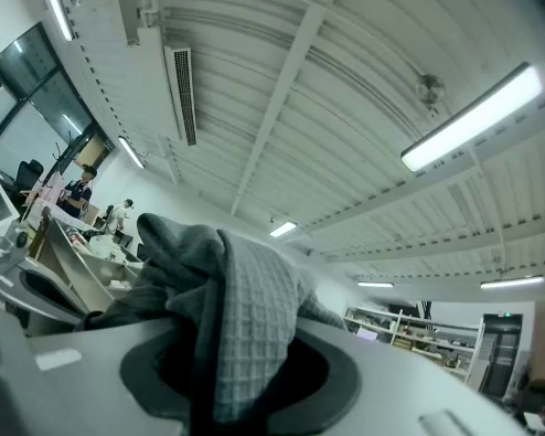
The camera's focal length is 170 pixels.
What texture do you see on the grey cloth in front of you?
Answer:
A waffle-like grid
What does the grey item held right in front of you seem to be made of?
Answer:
Fabric
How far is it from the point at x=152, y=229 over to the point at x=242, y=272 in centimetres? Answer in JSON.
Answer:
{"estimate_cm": 6.0}
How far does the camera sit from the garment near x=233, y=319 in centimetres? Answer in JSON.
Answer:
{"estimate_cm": 6.2}
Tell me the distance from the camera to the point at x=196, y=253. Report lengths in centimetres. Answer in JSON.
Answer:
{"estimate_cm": 8.1}
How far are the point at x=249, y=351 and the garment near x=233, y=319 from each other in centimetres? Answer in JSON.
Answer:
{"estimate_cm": 1.6}
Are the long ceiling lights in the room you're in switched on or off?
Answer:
Switched on
